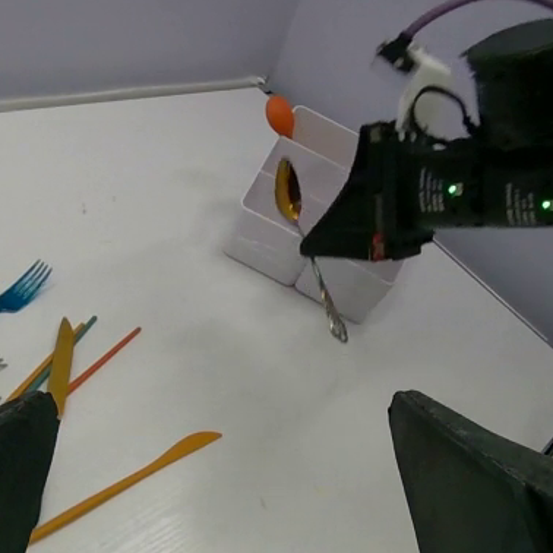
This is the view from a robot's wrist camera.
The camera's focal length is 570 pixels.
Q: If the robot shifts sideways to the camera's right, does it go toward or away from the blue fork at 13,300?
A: away from
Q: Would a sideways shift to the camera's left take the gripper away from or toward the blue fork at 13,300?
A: toward
